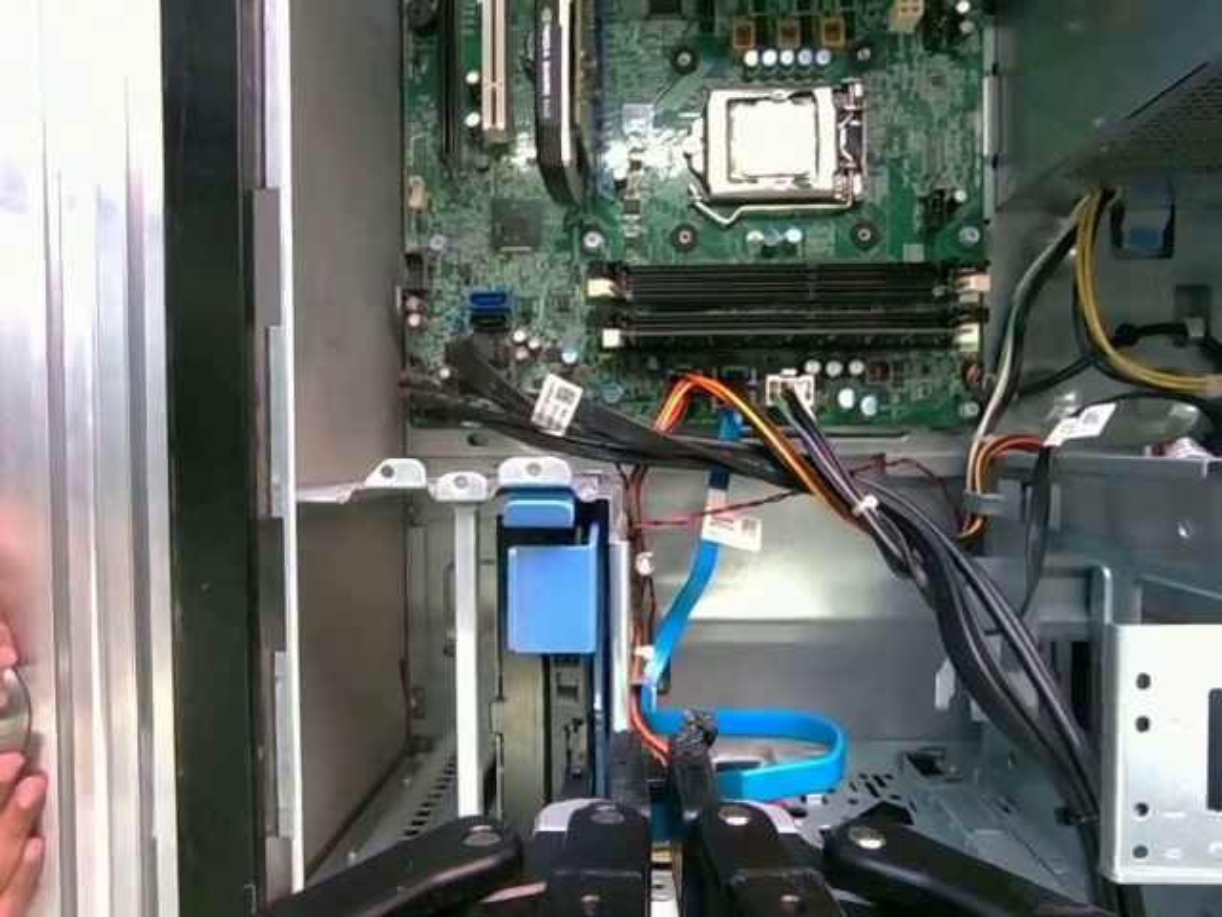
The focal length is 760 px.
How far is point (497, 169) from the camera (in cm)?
32.1
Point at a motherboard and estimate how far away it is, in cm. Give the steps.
Pixel: (659, 190)
Edge pixels: (405, 215), (984, 215)
Span in pixels = 984 - 405 = 579 px
True span: about 24.3 cm
Distance = focal length * true span / span in pixels = 760 * 24.3 / 579 = 31.9 cm
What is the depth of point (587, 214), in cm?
31.9
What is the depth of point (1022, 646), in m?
0.23
